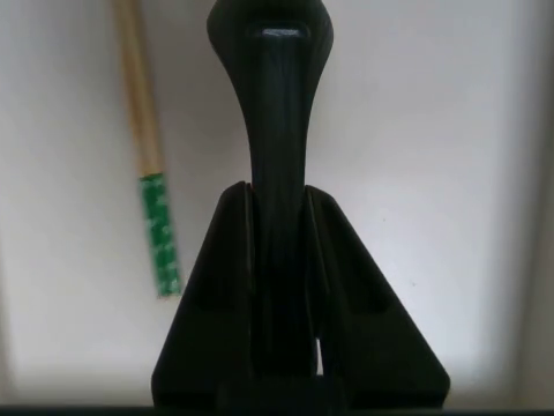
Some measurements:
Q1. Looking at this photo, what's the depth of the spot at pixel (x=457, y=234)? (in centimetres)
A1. ~24.8 centimetres.

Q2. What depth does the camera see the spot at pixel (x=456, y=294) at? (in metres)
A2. ~0.251 metres.

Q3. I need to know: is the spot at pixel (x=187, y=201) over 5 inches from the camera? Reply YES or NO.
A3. YES.

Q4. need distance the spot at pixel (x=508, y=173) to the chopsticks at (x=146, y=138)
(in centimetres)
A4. ~22.0 centimetres.

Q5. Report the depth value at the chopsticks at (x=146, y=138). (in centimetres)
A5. ~22.1 centimetres.

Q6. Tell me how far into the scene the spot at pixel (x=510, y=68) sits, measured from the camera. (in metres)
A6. ~0.226 metres.

